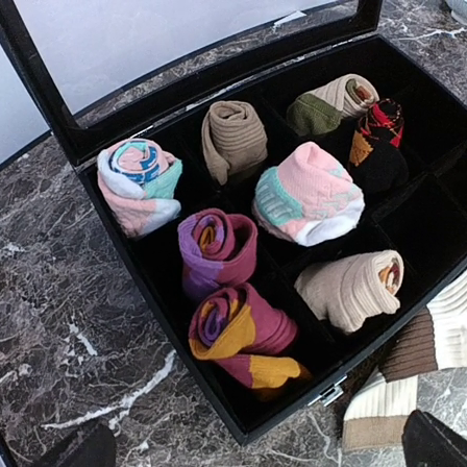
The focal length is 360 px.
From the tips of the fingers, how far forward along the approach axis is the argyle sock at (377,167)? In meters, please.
The argyle sock at (377,167) is 0.226 m ahead.
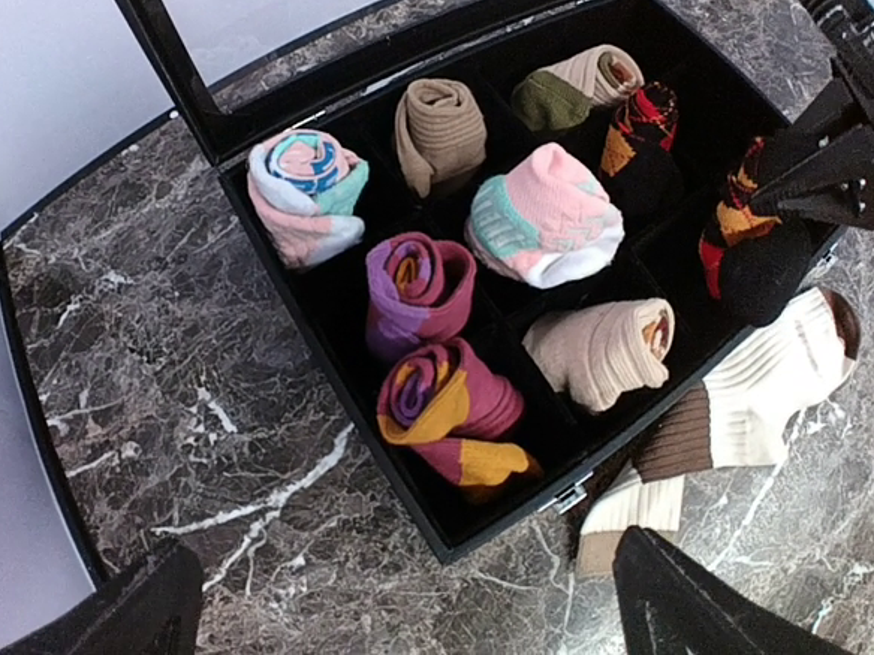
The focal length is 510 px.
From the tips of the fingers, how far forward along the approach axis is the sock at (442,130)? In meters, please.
The sock at (442,130) is 0.232 m ahead.
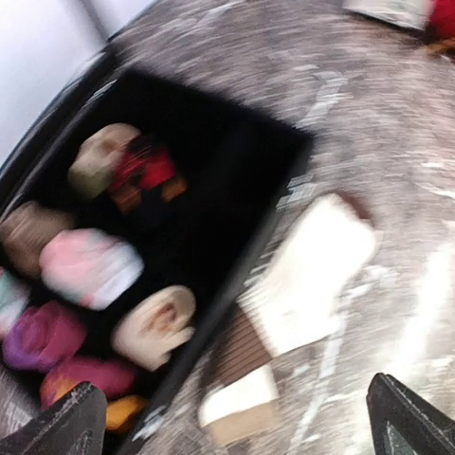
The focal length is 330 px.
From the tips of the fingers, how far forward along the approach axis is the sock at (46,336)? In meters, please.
The sock at (46,336) is 0.111 m ahead.
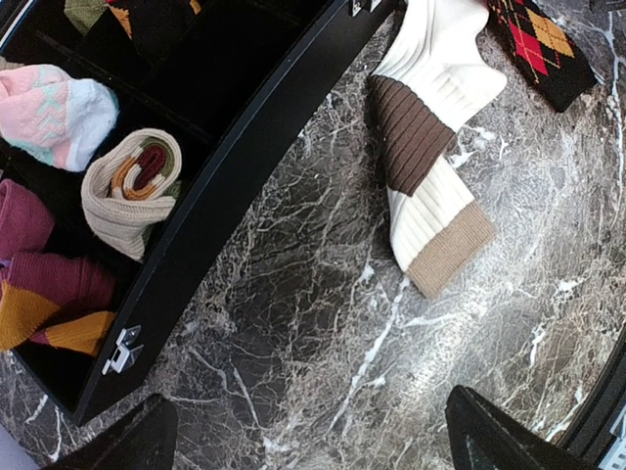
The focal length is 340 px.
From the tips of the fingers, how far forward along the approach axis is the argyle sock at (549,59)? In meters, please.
The argyle sock at (549,59) is 0.171 m ahead.
